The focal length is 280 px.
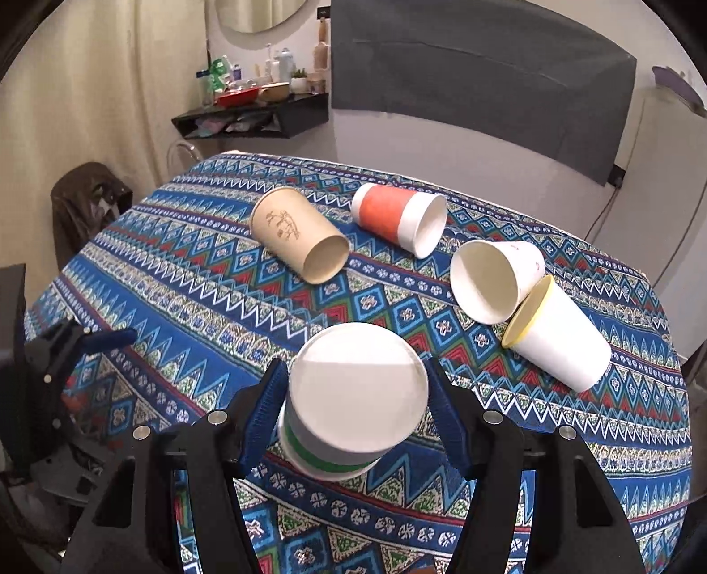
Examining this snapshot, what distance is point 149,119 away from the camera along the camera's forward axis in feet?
2.48

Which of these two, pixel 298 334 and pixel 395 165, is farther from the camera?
pixel 395 165

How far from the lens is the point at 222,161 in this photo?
0.49 m

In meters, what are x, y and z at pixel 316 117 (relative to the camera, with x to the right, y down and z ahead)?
(-0.143, -0.668, 0.933)

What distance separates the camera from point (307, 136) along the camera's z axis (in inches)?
42.74

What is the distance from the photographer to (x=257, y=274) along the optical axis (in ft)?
0.88

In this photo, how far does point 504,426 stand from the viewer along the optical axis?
0.07 m

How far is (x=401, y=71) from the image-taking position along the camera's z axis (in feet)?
2.49

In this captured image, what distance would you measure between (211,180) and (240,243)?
234 millimetres

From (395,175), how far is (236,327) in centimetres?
35.6

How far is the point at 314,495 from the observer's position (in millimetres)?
135

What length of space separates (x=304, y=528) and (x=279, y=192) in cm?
27.7

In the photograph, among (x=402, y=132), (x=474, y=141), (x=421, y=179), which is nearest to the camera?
(x=474, y=141)

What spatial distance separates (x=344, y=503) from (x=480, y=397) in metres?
0.12

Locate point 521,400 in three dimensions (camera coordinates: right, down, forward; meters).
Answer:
(0.137, 0.091, 0.179)

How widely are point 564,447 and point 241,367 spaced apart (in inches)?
8.16

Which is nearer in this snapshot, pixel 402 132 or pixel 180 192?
pixel 180 192

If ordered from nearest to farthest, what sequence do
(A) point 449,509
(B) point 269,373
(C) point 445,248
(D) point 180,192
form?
(B) point 269,373 < (A) point 449,509 < (C) point 445,248 < (D) point 180,192

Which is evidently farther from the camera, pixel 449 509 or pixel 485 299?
pixel 485 299

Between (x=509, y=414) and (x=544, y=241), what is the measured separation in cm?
29.3

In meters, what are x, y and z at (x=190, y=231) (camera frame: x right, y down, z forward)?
(-0.220, -0.076, 0.321)

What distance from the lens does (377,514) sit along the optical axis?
0.415 ft

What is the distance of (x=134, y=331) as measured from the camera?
0.591 feet
